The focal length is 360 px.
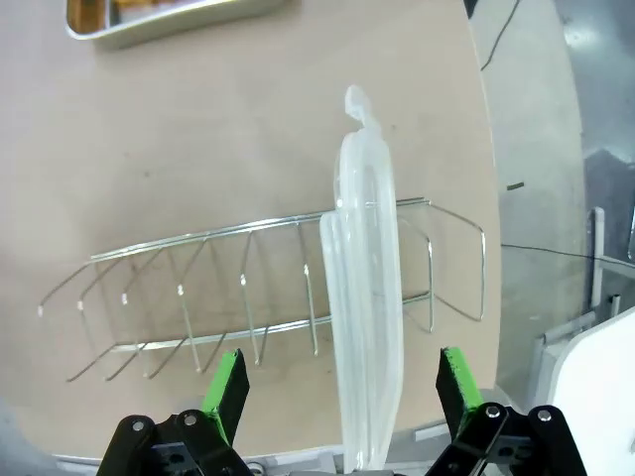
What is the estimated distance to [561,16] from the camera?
1141mm

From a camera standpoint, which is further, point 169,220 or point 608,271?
point 608,271

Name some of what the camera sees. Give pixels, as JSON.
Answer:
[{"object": "wire rack", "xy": [249, 298]}, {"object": "upright clear lid", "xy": [367, 298]}]

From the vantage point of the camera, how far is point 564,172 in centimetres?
126.7

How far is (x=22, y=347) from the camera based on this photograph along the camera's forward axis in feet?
0.935

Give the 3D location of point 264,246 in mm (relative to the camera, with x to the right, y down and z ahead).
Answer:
(-44, -1, 292)

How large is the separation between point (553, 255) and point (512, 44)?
0.912 m

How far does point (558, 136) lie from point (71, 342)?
1678mm

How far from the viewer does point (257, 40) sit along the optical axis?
259 millimetres

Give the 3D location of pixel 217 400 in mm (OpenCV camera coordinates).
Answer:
(-31, 48, 103)

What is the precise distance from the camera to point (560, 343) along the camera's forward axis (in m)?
1.400

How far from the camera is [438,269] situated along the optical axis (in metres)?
0.313

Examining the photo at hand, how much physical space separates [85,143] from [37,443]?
1.266 feet

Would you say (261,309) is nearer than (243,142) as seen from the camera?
No

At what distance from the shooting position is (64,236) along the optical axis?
27.1 centimetres

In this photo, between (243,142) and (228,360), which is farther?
(243,142)

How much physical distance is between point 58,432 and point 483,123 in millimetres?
574

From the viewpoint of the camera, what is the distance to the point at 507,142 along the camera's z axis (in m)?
1.216
